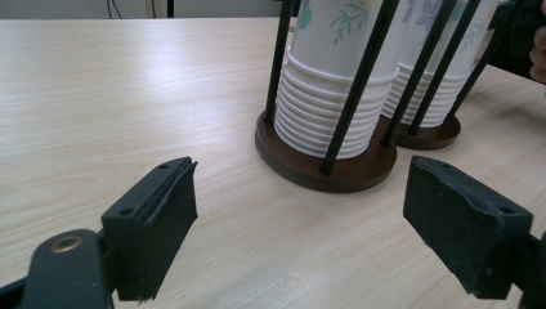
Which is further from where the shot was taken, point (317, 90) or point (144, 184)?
point (317, 90)

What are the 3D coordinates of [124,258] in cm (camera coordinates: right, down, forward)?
(-3.3, 2.3, 6.2)

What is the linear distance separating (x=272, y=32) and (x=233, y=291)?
0.429 metres

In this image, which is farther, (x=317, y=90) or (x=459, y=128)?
(x=459, y=128)

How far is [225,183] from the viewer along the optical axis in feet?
0.570

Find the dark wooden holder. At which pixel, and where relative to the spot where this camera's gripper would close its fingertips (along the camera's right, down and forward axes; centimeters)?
(335, 173), offset (2.9, 0.5, 6.2)

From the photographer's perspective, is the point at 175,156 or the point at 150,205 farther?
the point at 175,156

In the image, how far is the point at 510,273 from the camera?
6.3cm

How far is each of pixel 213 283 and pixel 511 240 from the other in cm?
10.9

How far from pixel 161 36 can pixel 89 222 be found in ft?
1.020

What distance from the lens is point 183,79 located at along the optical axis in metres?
0.283

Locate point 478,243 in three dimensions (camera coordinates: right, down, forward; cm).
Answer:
(4.8, 2.1, 6.4)

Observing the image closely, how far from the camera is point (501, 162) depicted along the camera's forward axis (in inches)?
9.08

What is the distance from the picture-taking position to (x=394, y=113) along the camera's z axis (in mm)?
195

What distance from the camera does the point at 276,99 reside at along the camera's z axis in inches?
7.84

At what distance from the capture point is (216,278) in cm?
12.6

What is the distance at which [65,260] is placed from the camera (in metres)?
0.054

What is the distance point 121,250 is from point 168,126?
164 millimetres
